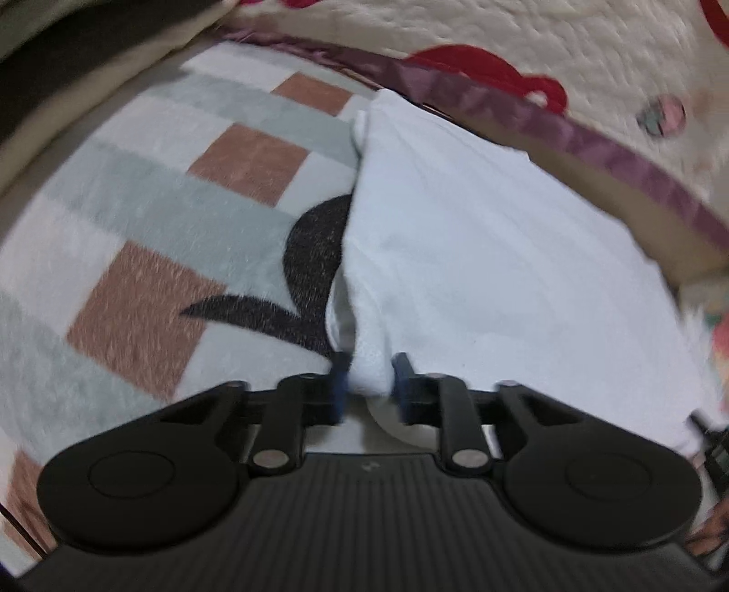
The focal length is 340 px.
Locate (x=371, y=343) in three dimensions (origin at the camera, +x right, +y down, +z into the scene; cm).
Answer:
(0.1, 2.5, 14.5)

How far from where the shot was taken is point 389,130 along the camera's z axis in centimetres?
25.0

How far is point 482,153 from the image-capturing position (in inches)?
11.56

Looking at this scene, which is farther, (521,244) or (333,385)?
(521,244)

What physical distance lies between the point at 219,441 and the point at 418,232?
0.163 meters

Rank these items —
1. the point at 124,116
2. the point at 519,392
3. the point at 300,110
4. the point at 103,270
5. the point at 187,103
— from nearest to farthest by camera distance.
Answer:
the point at 519,392 < the point at 103,270 < the point at 124,116 < the point at 187,103 < the point at 300,110

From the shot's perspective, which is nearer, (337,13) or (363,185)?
(363,185)

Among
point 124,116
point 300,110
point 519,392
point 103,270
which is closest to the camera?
point 519,392

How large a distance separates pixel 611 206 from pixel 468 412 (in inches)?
18.30

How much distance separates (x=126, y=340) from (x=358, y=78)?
355mm

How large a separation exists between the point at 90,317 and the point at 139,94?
21.3cm

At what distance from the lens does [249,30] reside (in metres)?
0.315

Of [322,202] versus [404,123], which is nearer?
[322,202]

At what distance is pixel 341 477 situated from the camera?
5.7 centimetres

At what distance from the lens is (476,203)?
0.791ft

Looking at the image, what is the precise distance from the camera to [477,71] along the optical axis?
0.313 m

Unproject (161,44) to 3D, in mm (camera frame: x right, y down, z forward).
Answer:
(-194, -227, 216)

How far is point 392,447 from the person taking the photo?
0.153 meters

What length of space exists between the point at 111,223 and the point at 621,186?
1.770 feet

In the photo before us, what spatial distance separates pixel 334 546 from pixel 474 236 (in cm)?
20.7

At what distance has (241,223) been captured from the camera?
0.634ft

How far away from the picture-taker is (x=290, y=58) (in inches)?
12.70

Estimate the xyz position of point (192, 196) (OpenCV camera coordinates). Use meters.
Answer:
(-0.110, -0.056, 0.189)
